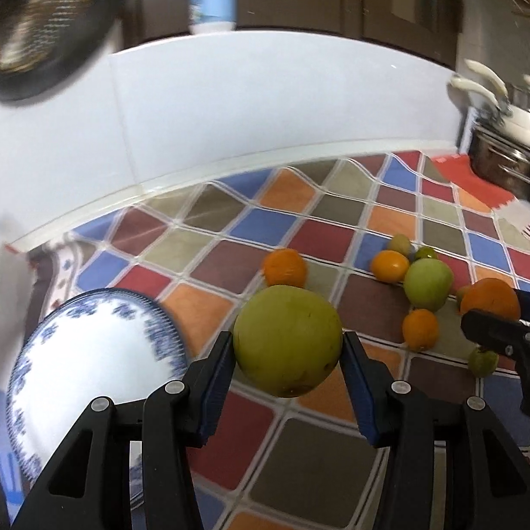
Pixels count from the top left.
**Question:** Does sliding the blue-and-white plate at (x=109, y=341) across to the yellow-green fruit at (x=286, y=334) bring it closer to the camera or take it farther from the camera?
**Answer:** closer

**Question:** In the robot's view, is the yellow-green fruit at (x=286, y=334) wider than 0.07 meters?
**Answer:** nope

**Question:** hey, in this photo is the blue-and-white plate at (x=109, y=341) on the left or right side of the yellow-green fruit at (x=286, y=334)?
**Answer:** left

